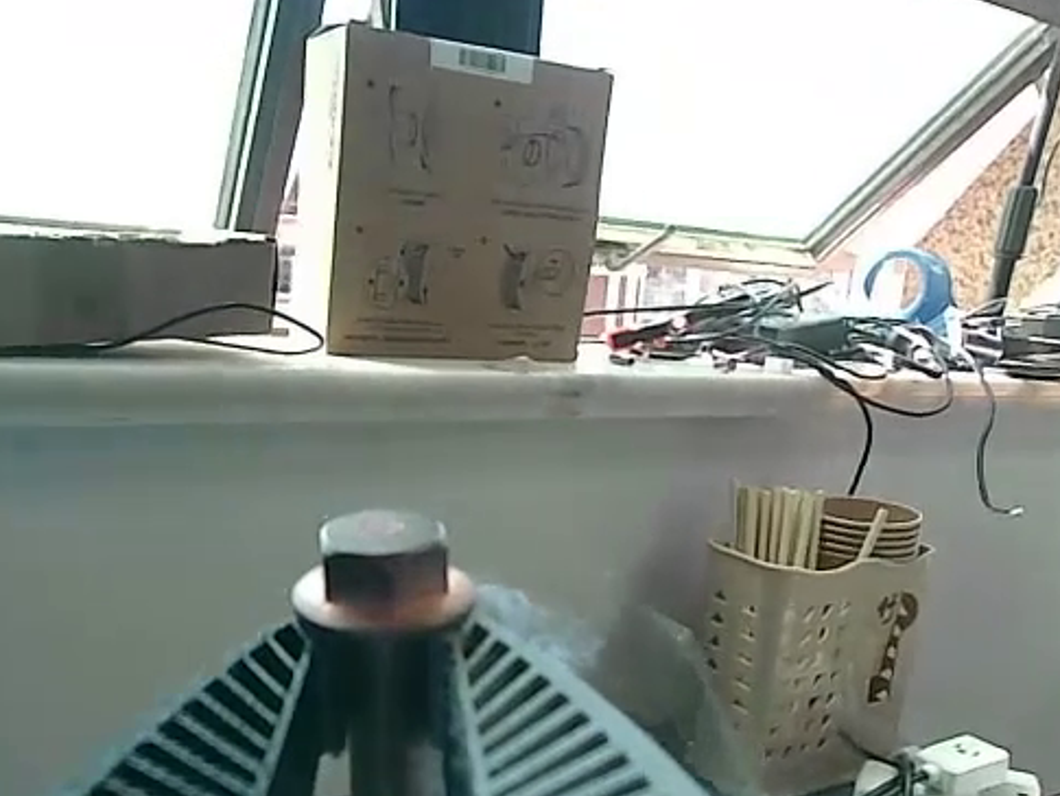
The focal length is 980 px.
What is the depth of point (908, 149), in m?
1.379
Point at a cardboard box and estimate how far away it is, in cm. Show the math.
Location: (449, 158)
Edge pixels: (302, 186), (594, 205)
Span in pixels = √((594 - 302)² + (205 - 186)²) = 293 px
Actual span ≈ 19.7 cm
Distance from the camera = focal length × actual span / span in pixels = 980 × 19.7 / 293 = 65.9 cm
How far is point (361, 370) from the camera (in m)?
0.547
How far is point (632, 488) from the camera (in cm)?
68.2
